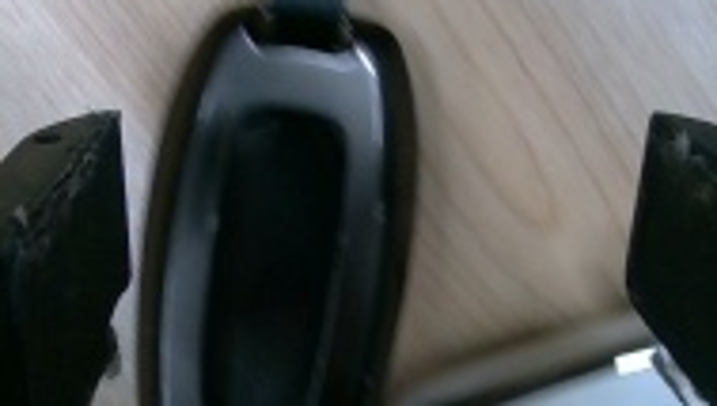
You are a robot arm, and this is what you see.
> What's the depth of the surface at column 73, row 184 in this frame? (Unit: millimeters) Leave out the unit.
80
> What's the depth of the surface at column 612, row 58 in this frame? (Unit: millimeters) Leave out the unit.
134
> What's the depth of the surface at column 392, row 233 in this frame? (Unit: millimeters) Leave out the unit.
123
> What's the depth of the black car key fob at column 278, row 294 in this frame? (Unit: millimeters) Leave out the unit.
124
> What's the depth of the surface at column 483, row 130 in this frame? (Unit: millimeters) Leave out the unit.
136
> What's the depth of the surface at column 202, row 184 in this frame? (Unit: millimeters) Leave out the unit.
120
